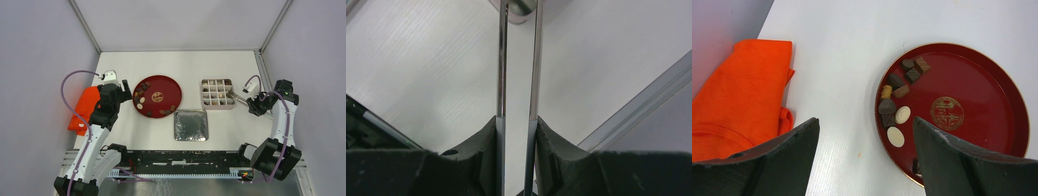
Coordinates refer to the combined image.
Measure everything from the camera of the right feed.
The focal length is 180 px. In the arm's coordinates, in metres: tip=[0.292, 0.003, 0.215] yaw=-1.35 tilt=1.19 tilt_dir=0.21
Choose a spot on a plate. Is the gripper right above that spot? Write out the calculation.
Plate: at (978, 82)
Spot straight below the gripper: (864, 140)
Offset right in the picture ≈ 0.249 m
Offset up in the picture ≈ 0.120 m
Picture right, in the arm's axes = (cos(yaw), sin(yaw)) = (cos(-1.35), sin(-1.35)) = (0.219, -0.976)
Picture up, in the arm's axes = (-sin(yaw), cos(yaw)) = (0.976, 0.219)
Move = offset right * picture right + offset up * picture up = 0.249 * (0.219, -0.976) + 0.120 * (0.976, 0.219) = (0.172, -0.217) m
New position = tip + move = (0.292, 0.003) + (0.172, -0.217) = (0.464, -0.214) m
Length of the move = sqrt(0.172^2 + (-0.217)^2) = 0.277 m
Lined up (within 0.02 m)? 0.277 >= 0.02, so no
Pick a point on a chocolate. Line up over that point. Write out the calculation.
Chocolate: at (902, 114)
Spot straight below the gripper: (864, 140)
Offset right in the picture ≈ 0.075 m
Offset up in the picture ≈ 0.046 m
Picture right, in the arm's axes = (cos(yaw), sin(yaw)) = (cos(-1.35), sin(-1.35)) = (0.219, -0.976)
Picture up, in the arm's axes = (-sin(yaw), cos(yaw)) = (0.976, 0.219)
Move = offset right * picture right + offset up * picture up = 0.075 * (0.219, -0.976) + 0.046 * (0.976, 0.219) = (0.061, -0.063) m
New position = tip + move = (0.292, 0.003) + (0.061, -0.063) = (0.353, -0.060) m
Length of the move = sqrt(0.061^2 + (-0.063)^2) = 0.088 m
Already lined up (within 0.02 m)? 0.088 >= 0.02, so no
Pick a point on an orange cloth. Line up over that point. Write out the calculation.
Orange cloth: at (736, 90)
Spot straight below the gripper: (864, 140)
Offset right in the picture ≈ -0.247 m
Offset up in the picture ≈ 0.092 m
Picture right, in the arm's axes = (cos(yaw), sin(yaw)) = (cos(-1.35), sin(-1.35)) = (0.219, -0.976)
Picture up, in the arm's axes = (-sin(yaw), cos(yaw)) = (0.976, 0.219)
Move = offset right * picture right + offset up * picture up = -0.247 * (0.219, -0.976) + 0.092 * (0.976, 0.219) = (0.036, 0.261) m
New position = tip + move = (0.292, 0.003) + (0.036, 0.261) = (0.328, 0.264) m
Length of the move = sqrt(0.036^2 + 0.261^2) = 0.263 m
Already lined up (within 0.02 m)? 0.263 >= 0.02, so no
